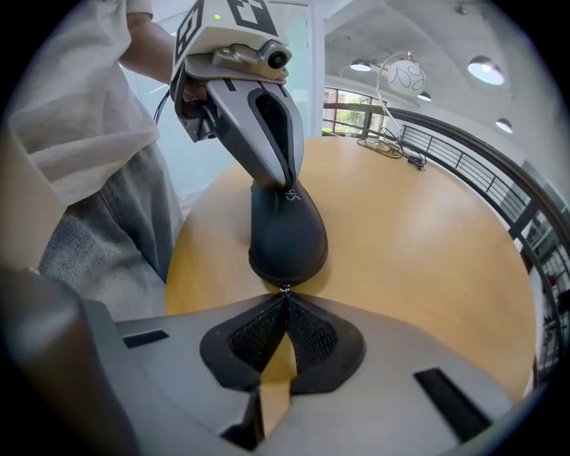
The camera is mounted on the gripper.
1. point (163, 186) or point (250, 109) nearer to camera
Point (250, 109).
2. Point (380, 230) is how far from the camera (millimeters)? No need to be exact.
Approx. 164 millimetres.
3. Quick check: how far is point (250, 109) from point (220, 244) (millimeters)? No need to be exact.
Approx. 153 millimetres.
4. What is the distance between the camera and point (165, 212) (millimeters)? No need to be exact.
Approx. 186 millimetres.
